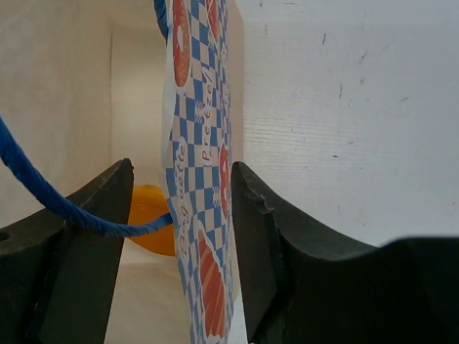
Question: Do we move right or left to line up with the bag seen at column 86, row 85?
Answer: left

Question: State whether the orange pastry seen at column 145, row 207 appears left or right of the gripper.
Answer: left

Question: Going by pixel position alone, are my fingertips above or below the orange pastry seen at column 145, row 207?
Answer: above

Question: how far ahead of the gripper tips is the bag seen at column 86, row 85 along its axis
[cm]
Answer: 17.6

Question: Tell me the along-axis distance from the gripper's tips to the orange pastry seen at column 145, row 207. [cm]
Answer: 9.7

